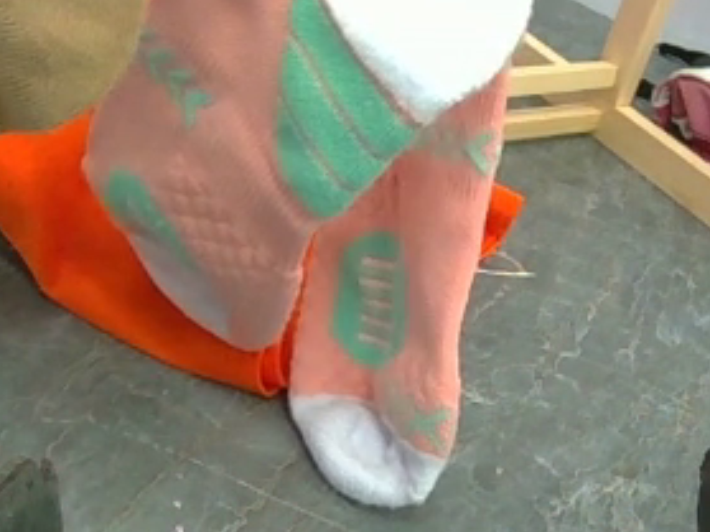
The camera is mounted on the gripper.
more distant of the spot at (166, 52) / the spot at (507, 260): the spot at (507, 260)
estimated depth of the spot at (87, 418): 38.0 cm
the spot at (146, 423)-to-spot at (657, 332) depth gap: 11.3 cm
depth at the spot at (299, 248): 32.7 cm
